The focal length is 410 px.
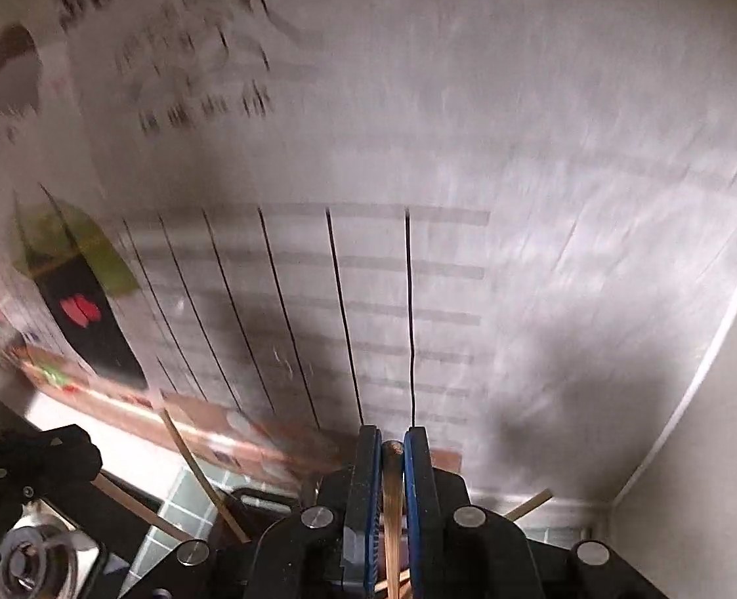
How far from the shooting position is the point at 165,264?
0.264 meters

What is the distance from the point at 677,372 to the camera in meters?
0.188

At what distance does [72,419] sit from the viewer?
1.652 feet

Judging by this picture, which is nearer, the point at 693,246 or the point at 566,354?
the point at 693,246

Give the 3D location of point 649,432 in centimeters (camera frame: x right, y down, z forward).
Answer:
(19.6, 9.0, 22.1)

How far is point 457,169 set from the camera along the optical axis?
17.0 cm

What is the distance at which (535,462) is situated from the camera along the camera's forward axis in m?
0.273

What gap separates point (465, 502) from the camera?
3.31 inches

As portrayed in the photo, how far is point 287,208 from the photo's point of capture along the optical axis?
0.685 ft

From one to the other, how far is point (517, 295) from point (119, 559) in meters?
0.479

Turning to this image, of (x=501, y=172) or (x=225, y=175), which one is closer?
(x=501, y=172)

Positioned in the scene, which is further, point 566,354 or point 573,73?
point 566,354

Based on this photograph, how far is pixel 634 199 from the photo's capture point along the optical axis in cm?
14.9

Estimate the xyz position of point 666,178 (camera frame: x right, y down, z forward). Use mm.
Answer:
(129, -57, 137)

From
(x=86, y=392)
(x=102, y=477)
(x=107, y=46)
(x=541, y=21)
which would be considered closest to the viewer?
(x=541, y=21)

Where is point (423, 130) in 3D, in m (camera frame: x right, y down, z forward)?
(0.023, -0.074, 0.165)

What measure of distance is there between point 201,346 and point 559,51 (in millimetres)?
310

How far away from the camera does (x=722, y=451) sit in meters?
0.141

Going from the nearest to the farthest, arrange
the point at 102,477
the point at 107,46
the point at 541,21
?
the point at 541,21 → the point at 102,477 → the point at 107,46

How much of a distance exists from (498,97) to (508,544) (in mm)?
157

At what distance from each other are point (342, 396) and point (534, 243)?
0.178 m

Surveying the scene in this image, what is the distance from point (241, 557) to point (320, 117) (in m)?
0.173

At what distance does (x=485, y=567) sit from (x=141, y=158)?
265mm
